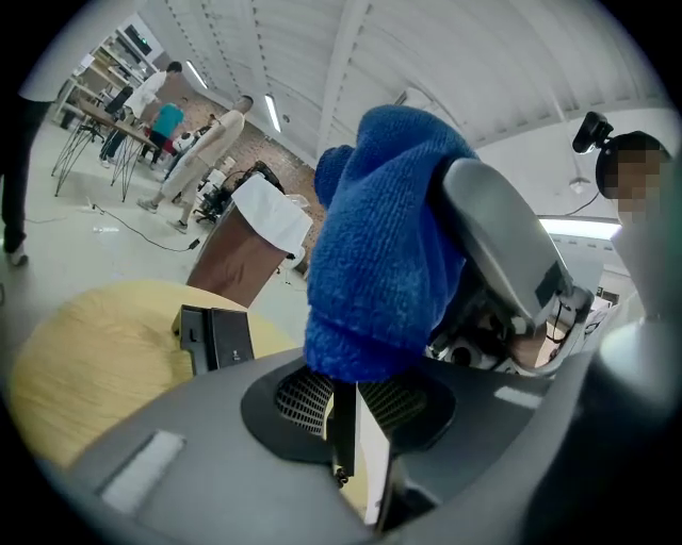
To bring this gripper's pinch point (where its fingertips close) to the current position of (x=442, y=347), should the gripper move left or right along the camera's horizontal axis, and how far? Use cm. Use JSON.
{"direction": "right", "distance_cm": 8.1}

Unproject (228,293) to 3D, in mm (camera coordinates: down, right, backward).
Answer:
(153, -672, -820)

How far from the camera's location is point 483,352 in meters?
0.10

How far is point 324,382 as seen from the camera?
6.8 centimetres

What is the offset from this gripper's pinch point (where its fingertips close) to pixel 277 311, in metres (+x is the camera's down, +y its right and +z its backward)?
(0.586, -0.958, -2.078)

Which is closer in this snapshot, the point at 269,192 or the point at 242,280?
the point at 269,192

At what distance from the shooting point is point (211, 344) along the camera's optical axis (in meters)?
0.19

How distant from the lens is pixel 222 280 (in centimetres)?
77.9

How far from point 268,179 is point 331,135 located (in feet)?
8.58

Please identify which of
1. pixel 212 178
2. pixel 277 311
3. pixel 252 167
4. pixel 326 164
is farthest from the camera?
pixel 212 178

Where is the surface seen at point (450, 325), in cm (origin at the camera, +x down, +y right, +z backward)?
(4.9, 9.1, -11.7)

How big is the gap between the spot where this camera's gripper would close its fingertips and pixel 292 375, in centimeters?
6.8

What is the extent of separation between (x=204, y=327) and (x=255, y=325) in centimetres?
23.8

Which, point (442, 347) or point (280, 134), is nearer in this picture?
point (442, 347)

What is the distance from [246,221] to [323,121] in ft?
9.88

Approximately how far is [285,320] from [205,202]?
9.660 feet

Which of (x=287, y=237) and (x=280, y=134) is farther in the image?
(x=280, y=134)

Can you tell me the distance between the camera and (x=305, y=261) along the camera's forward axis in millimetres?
4245

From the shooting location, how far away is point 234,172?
3.31 metres

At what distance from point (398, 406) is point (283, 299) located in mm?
2732

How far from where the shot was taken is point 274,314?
6.809 ft

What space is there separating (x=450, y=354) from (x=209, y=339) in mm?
309

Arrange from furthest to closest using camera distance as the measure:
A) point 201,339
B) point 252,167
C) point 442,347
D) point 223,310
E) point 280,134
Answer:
point 280,134, point 252,167, point 223,310, point 201,339, point 442,347

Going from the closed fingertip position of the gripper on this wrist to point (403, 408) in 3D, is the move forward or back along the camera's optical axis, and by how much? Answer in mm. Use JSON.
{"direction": "back", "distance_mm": 61}

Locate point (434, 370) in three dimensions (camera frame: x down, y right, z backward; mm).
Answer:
(35, 31, -44)

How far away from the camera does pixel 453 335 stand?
0.12 metres

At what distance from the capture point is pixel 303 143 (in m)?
3.68
